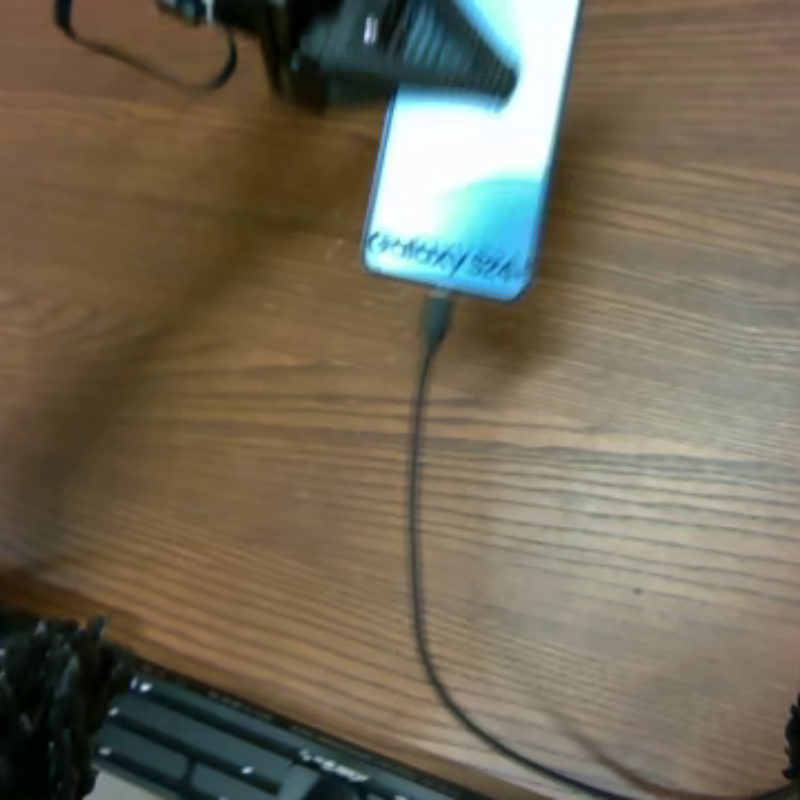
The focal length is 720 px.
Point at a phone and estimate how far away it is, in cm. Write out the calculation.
Location: (470, 145)
Edges: (388, 121), (554, 153)
Apparent size = √((554 - 388)² + (153 - 121)²) = 169 px
Actual size ≈ 7.2 cm
Depth = focal length · actual size / apparent size = 720 · 7.2 / 169 = 30.7 cm
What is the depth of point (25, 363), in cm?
51.5
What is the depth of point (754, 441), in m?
0.378
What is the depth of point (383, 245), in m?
0.309
